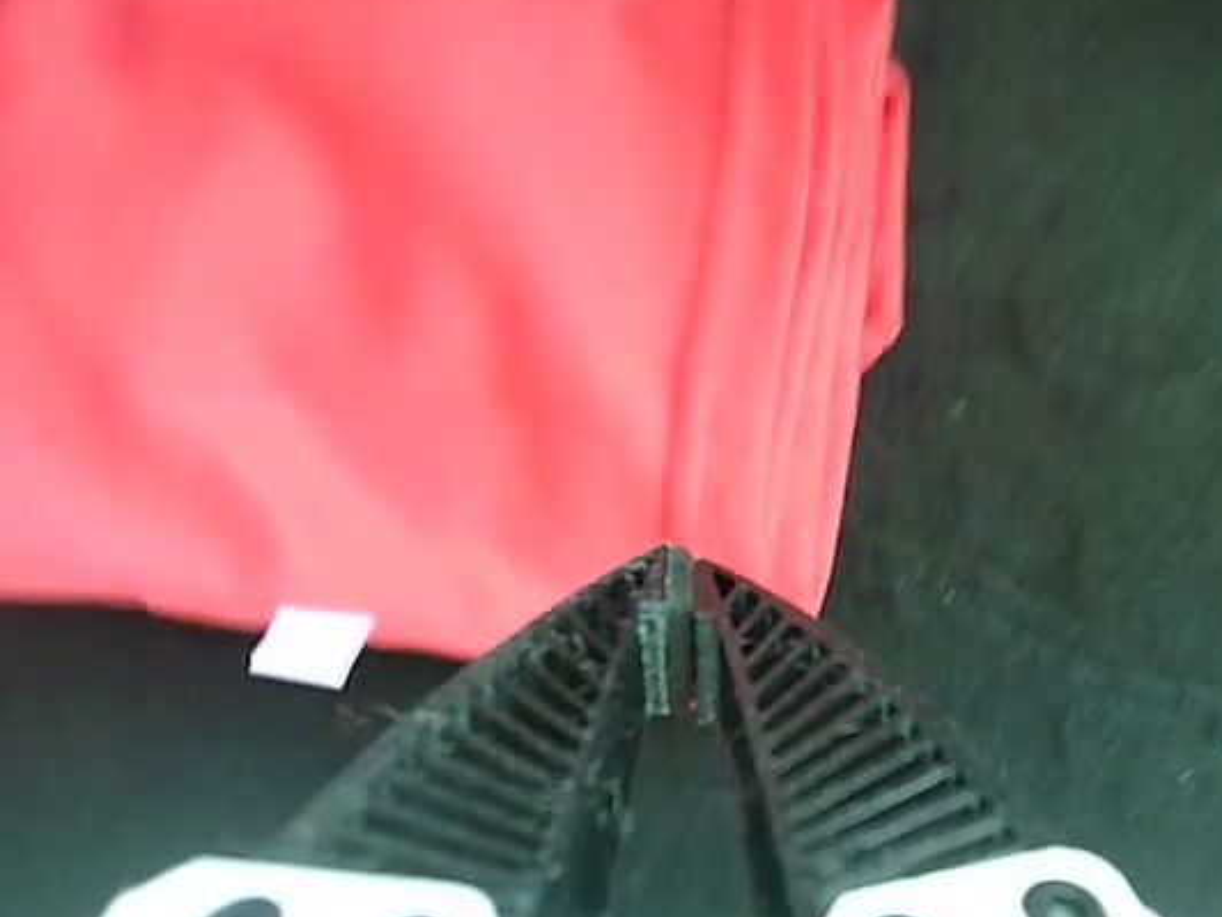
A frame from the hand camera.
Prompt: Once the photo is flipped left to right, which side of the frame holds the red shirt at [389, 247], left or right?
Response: Right

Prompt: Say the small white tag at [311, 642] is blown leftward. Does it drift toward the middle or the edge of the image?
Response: The edge

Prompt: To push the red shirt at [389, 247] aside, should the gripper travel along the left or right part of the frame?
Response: Left

